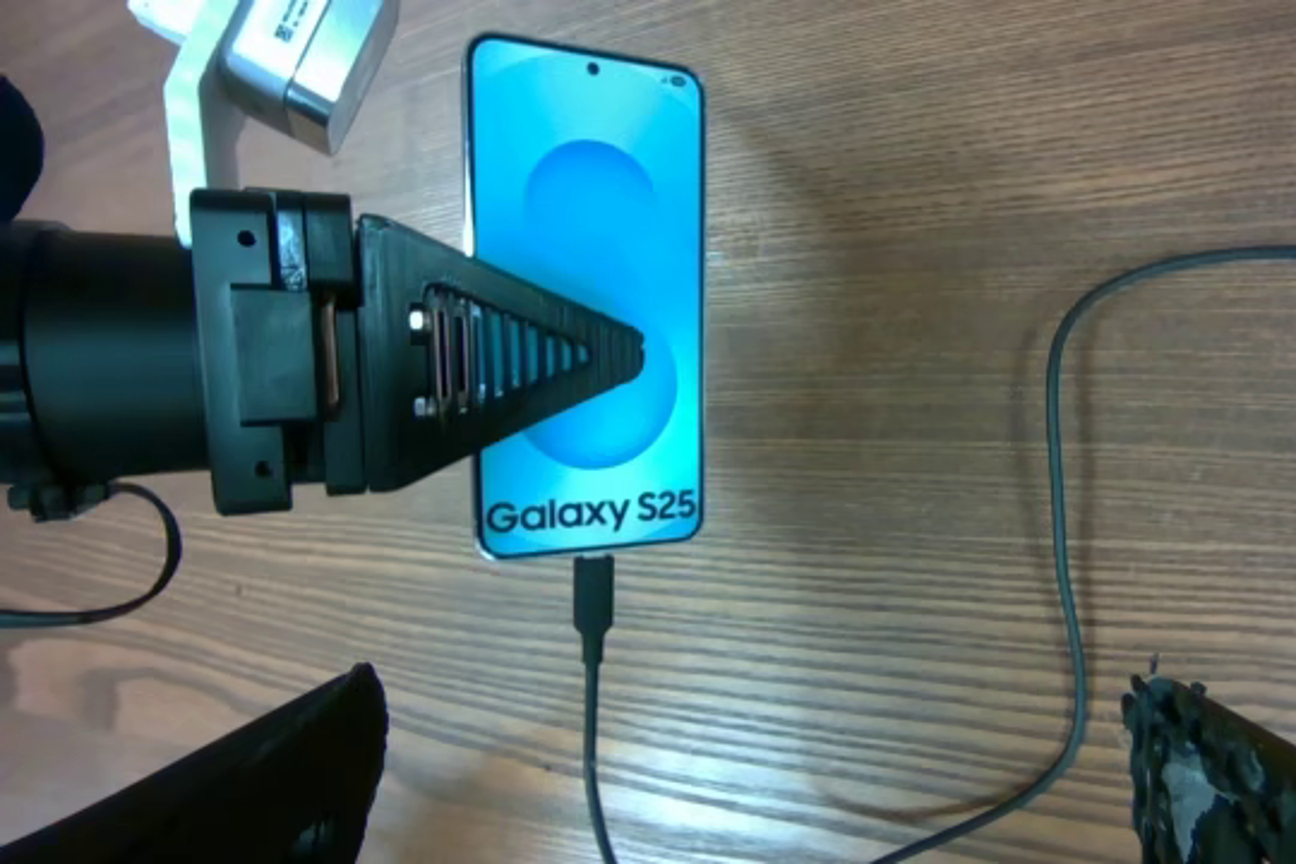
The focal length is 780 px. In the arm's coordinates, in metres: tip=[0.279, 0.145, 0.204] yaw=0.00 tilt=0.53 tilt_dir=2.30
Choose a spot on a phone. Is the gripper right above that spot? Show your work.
Phone: at (584, 118)
Going straight down, the gripper lands at: (968, 501)
Error right in the image: about -0.093 m
Error up in the image: about 0.116 m
Image right, in the arm's axes = (cos(yaw), sin(yaw)) = (cos(0.00), sin(0.00)) = (1.000, 0.000)
Image up, in the arm's axes = (-sin(yaw), cos(yaw)) = (0.000, 1.000)
Move = error right * image right + error up * image up = -0.093 * (1.000, 0.000) + 0.116 * (0.000, 1.000) = (-0.093, 0.116) m
Goal = tip + move = (0.279, 0.145) + (-0.093, 0.116) = (0.186, 0.261) m
Length of the move = sqrt((-0.093)^2 + 0.116^2) = 0.149 m
Lined up (within 0.02 m)? 0.149 >= 0.02, so no
